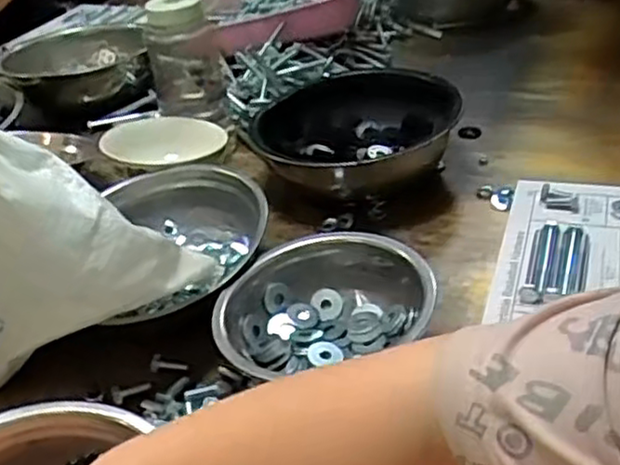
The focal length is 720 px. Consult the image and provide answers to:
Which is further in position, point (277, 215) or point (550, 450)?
point (277, 215)

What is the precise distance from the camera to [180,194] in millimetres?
767

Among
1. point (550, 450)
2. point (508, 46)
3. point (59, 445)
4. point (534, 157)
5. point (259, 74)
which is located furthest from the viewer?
point (508, 46)

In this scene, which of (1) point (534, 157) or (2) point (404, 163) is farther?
(1) point (534, 157)

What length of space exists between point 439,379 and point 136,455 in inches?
6.20

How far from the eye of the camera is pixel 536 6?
52.96 inches

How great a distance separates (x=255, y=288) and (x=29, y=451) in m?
0.233

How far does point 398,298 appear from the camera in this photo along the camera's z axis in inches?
24.46

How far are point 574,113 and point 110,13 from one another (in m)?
0.999

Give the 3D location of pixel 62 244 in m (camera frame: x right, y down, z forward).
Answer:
(-0.167, 0.008, 0.488)

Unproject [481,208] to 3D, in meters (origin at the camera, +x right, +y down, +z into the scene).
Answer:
(0.186, -0.026, 0.777)

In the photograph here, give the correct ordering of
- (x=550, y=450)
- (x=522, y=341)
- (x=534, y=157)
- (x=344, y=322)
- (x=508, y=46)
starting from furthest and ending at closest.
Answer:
1. (x=508, y=46)
2. (x=534, y=157)
3. (x=344, y=322)
4. (x=522, y=341)
5. (x=550, y=450)

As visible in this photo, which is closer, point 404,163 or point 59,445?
point 59,445

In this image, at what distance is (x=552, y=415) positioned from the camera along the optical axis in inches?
9.84

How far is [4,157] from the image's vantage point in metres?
0.527

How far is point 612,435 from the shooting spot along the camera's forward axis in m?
0.233

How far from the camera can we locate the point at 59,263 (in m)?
0.501

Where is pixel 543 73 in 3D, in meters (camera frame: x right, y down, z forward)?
(0.366, -0.250, 1.119)

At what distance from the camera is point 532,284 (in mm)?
649

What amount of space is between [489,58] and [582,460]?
1114 mm

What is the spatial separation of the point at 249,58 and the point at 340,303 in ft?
1.596

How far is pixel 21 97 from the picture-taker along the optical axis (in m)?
1.016

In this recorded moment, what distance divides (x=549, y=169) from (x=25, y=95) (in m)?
0.739
